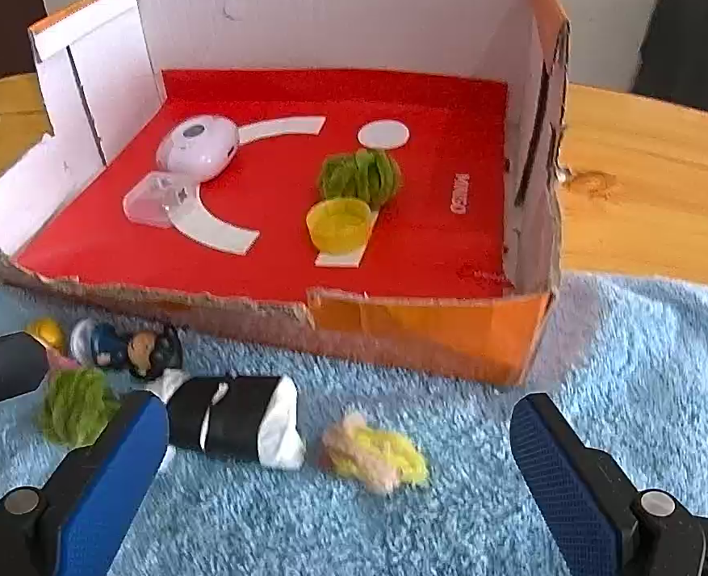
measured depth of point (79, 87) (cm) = 27
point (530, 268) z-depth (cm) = 19
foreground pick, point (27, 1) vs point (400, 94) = point (400, 94)
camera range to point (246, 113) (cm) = 33
